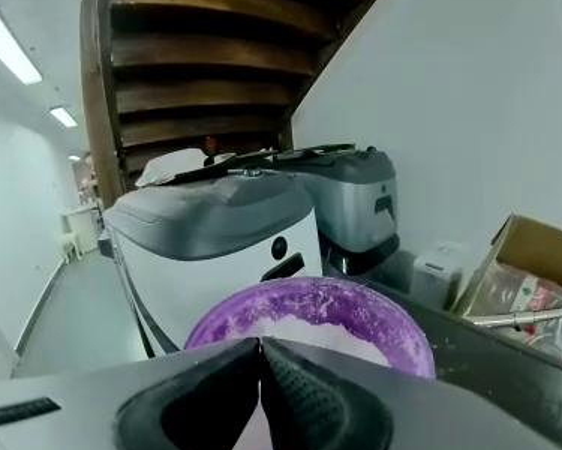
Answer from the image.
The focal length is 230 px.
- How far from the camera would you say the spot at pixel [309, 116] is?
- 155.9 centimetres.
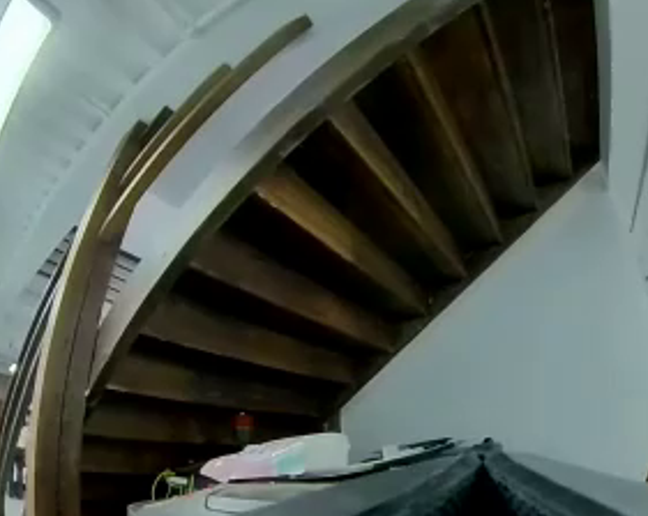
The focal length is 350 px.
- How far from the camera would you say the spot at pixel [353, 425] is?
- 189.1 centimetres.
